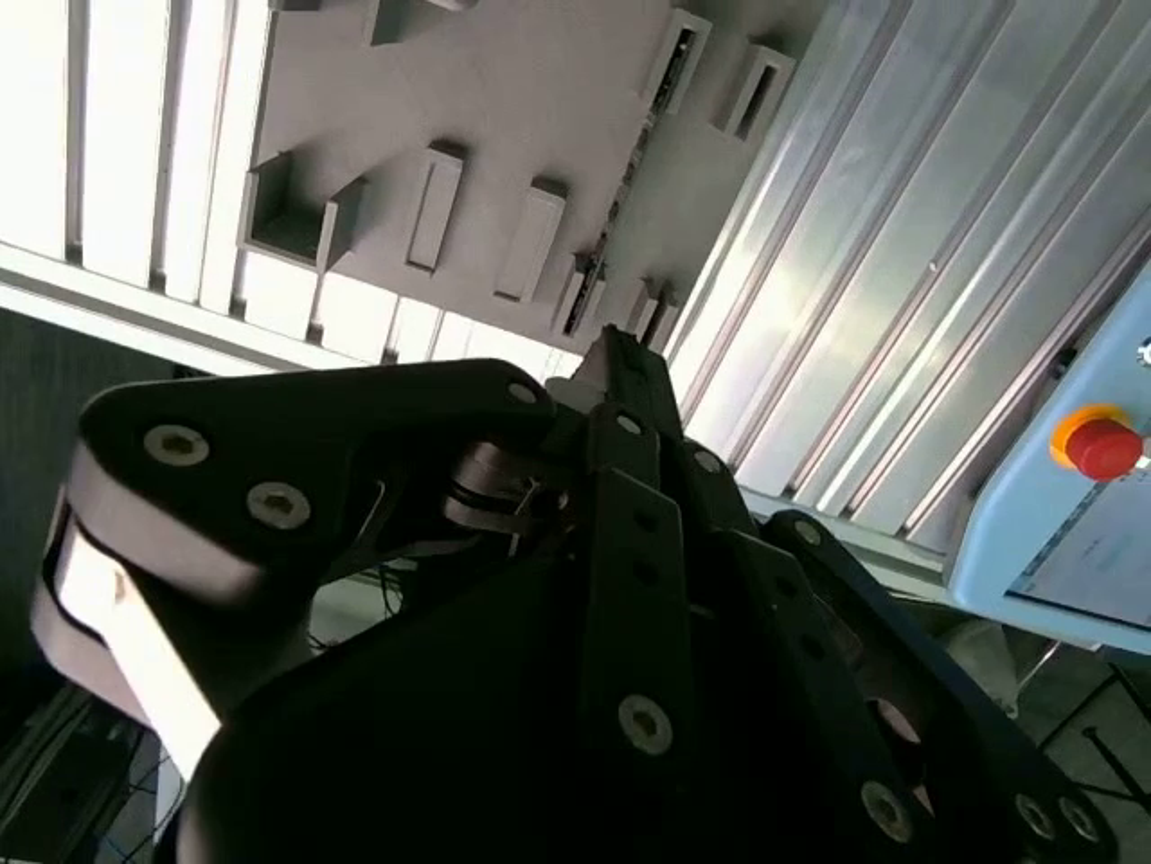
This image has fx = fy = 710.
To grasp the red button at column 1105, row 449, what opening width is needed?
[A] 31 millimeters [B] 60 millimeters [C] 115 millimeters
A
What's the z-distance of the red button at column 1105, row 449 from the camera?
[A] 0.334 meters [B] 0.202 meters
A
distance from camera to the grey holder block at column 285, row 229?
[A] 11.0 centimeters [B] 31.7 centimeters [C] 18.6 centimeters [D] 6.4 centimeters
B
